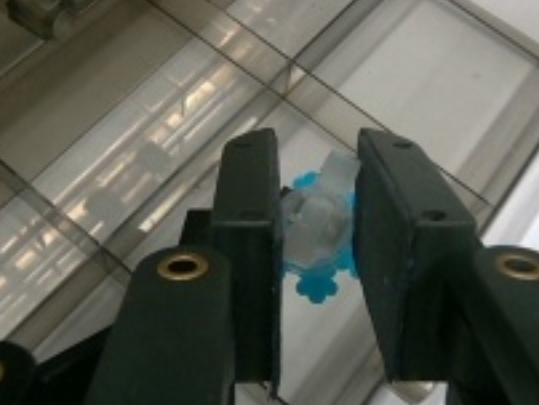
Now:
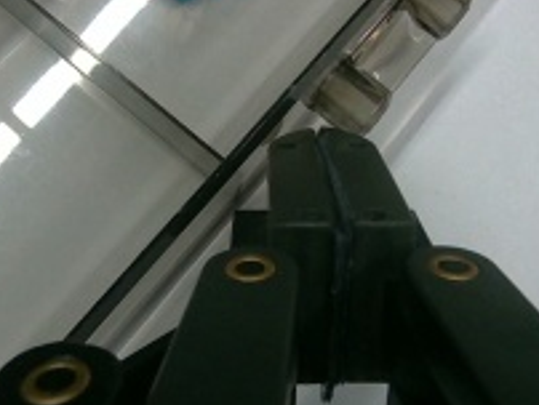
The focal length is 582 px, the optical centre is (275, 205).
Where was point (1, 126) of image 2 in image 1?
hidden
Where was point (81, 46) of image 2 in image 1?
hidden
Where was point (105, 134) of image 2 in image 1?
hidden
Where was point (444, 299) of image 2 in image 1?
on the gripper
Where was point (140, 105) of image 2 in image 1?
hidden
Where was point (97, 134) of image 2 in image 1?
hidden
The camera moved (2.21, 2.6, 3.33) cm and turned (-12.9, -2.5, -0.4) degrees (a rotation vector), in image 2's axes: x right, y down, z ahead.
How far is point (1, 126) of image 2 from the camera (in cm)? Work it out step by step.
Same point in image 1: hidden, so can't triangulate
Depth ≈ 11.4 cm
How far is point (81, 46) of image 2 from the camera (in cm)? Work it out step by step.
Same point in image 1: hidden, so can't triangulate
Depth ≈ 11.8 cm
